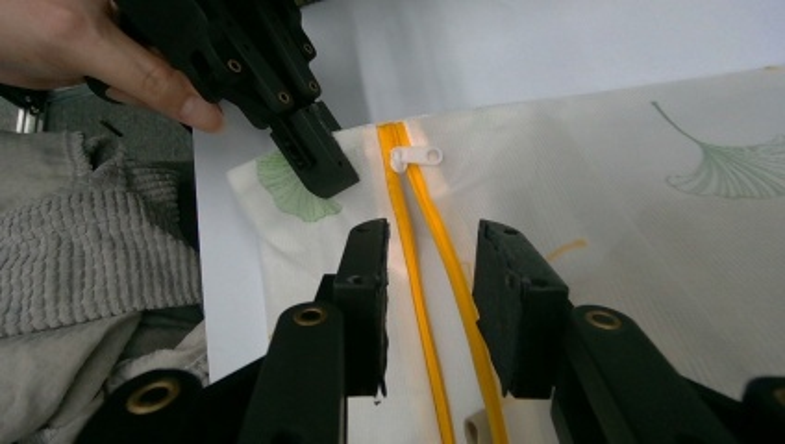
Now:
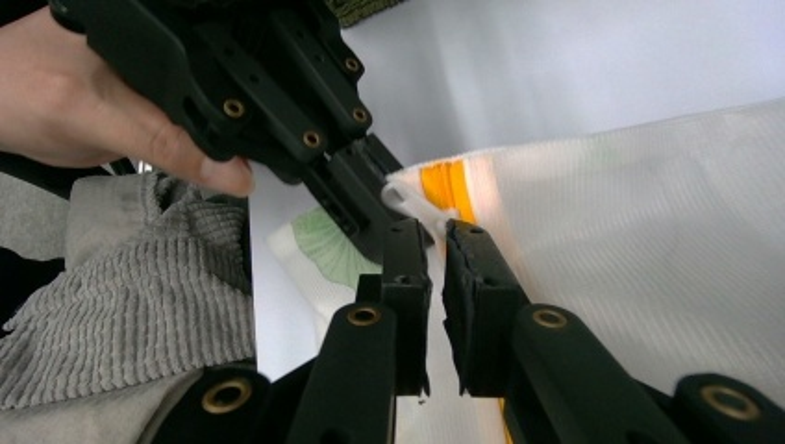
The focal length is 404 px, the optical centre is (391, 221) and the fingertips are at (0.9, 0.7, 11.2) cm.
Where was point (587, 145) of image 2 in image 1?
[487, 114]
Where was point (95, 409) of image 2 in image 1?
[29, 344]
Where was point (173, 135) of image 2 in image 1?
[163, 78]
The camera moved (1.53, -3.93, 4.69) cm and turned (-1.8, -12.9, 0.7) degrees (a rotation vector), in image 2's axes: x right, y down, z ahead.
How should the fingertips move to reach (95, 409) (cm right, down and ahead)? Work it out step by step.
In image 1: (29, 344)
Lens distortion: small
Without the rotation = (29, 344) rotated by (1.8, 12.9, -0.7) degrees = (171, 316)
Shift in y = 316 − 409 = -93 px
Pixels from centre = 316 − 221 = 95 px
Depth = (focal length × move down − pixels from centre × move ahead) ÷ shift = (404 × (-3.93) − 95 × 4.69) ÷ (-93) = (-1587.72 − 445.55) ÷ (-93) = -2033.27 ÷ (-93) = 21.9 cm
Right of the camera ≈ -16.3 cm
Down from the camera ≈ 10.3 cm
Offset = (right, down, depth) − fingertips = (-16.3, 10.3, 21.9) − (0.9, 0.7, 11.2) = (-17.2, 9.6, 10.7) cm
Would closing now pinch that exact spot? no
